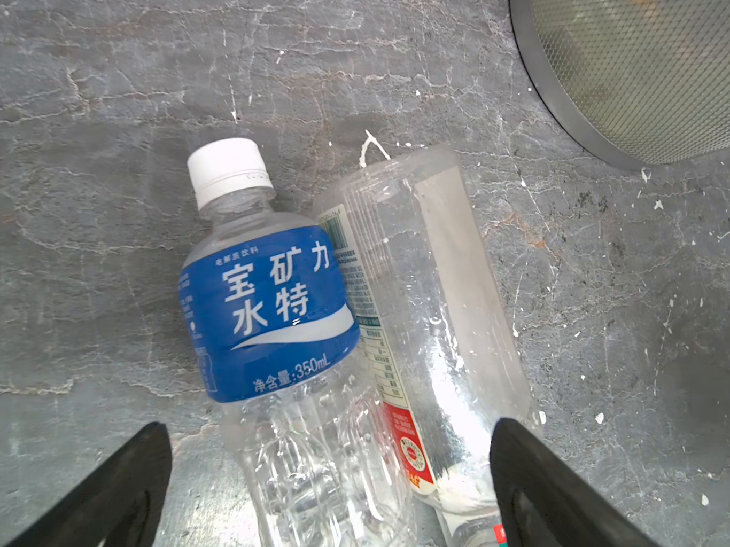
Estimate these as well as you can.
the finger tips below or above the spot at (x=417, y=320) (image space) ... Below.
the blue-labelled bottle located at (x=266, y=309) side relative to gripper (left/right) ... Left.
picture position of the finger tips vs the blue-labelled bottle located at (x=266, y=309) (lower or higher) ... Lower.
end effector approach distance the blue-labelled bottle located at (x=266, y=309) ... 3.5 cm.
